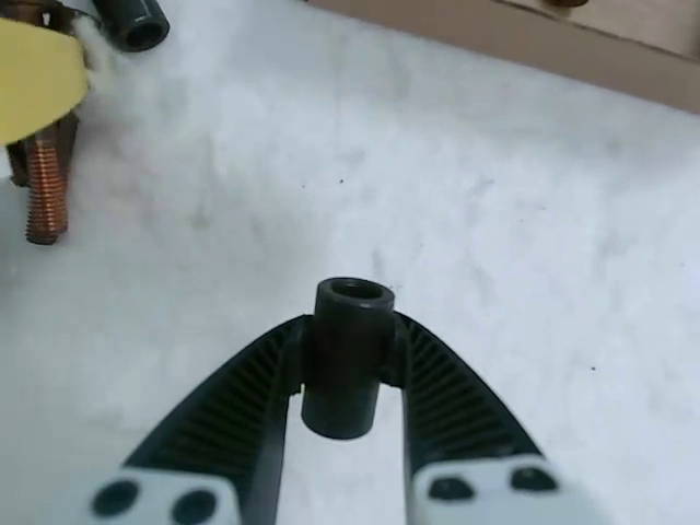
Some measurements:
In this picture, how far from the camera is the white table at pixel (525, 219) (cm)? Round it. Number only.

17

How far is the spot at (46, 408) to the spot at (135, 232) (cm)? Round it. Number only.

7

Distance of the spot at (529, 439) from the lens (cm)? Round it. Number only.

9

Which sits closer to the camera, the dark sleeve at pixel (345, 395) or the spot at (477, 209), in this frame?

dark sleeve at pixel (345, 395)

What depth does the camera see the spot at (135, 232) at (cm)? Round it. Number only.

17

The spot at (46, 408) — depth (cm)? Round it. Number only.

17

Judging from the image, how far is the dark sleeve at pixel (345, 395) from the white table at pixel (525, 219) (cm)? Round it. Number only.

9

